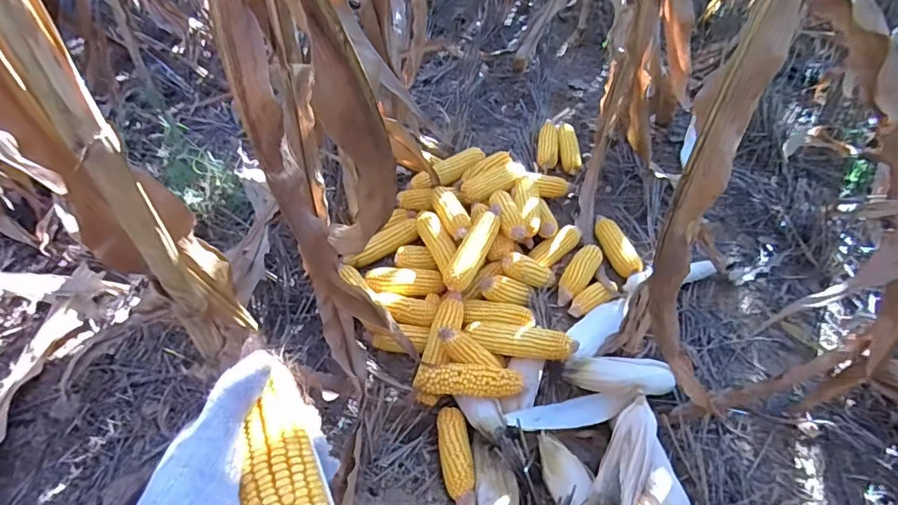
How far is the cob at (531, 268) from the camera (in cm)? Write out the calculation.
Edge pixels: (502, 259), (554, 282)
True size ~ 11.8 cm
Size in pixels = sqrt((554 - 502)**2 + (282 - 259)**2) = 57 px
Focal length ~ 490 px
Depth = focal length * true size / size in pixels = 490 * 11.8 / 57 = 101.4 cm
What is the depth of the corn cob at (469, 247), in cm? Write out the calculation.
Edge pixels: (495, 213), (447, 290)
True size ~ 18.5 cm
Size in pixels = sqrt((495 - 447)**2 + (290 - 213)**2) = 91 px
Depth = focal length * true size / size in pixels = 490 * 18.5 / 91 = 99.6 cm
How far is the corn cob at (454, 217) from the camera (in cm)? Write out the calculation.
Edge pixels: (434, 187), (465, 235)
True size ~ 12.4 cm
Size in pixels = sqrt((465 - 434)**2 + (235 - 187)**2) = 57 px
Depth = focal length * true size / size in pixels = 490 * 12.4 / 57 = 106.6 cm
